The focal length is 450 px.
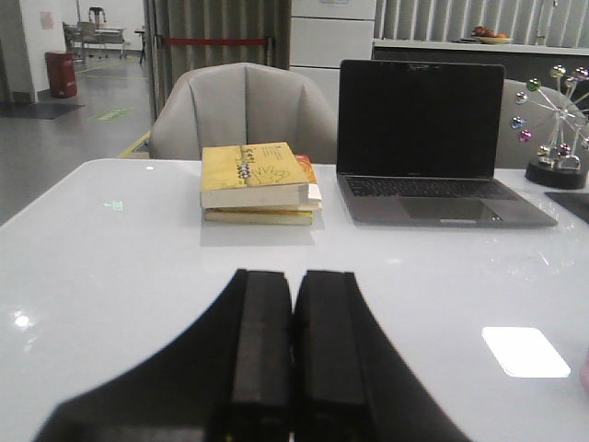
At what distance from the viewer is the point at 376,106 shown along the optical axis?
2.669 feet

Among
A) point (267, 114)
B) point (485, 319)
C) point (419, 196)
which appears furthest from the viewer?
point (267, 114)

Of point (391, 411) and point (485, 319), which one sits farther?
point (485, 319)

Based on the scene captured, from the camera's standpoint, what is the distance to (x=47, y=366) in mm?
370

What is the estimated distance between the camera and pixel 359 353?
8.3 cm

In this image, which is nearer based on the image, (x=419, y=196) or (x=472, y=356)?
(x=472, y=356)

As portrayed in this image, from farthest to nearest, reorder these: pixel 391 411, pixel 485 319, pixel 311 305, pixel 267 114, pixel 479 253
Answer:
pixel 267 114 → pixel 479 253 → pixel 485 319 → pixel 311 305 → pixel 391 411

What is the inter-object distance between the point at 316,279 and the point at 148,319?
36.4cm

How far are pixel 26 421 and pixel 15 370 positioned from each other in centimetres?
6.1

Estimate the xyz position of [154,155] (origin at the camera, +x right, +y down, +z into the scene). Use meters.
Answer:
(-0.328, -0.106, 1.052)

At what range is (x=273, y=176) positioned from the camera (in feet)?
2.071

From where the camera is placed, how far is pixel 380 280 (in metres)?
0.512

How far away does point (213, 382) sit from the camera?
7.0 centimetres

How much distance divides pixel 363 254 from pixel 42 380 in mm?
363

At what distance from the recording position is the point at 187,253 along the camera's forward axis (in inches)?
21.92

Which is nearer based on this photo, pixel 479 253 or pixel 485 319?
pixel 485 319

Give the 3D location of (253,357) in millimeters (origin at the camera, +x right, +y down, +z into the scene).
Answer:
(-8, 28, 82)

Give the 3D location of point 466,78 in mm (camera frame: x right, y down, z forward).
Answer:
(305, -218, 812)

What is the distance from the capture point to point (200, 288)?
0.483m

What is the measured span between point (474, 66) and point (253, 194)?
486mm

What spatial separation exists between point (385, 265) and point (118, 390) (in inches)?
19.63

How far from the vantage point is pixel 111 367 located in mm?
370

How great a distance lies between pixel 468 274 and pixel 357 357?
494mm
